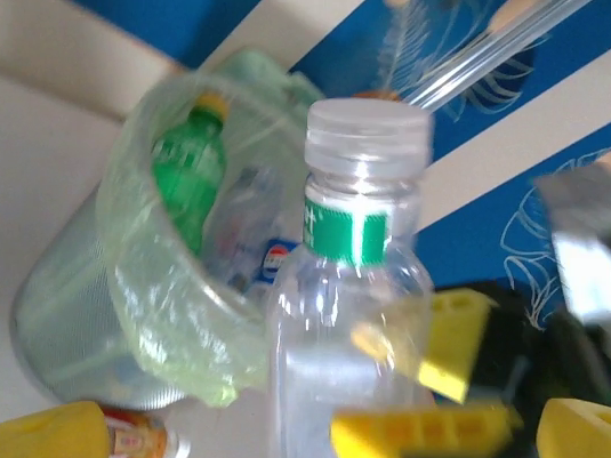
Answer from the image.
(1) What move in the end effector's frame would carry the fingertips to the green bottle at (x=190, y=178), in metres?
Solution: 0.100 metres to the left, 0.024 metres down, 0.270 metres forward
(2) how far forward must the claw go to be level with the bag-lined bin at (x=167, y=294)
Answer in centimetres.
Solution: about 17.1 centimetres
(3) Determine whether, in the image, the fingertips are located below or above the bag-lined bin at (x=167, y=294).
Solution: below
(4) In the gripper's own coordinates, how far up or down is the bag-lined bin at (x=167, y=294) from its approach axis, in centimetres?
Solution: 6.9 centimetres down
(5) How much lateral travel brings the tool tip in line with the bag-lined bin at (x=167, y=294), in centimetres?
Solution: 9.4 centimetres to the left
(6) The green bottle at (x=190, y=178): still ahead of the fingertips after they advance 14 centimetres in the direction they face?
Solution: yes
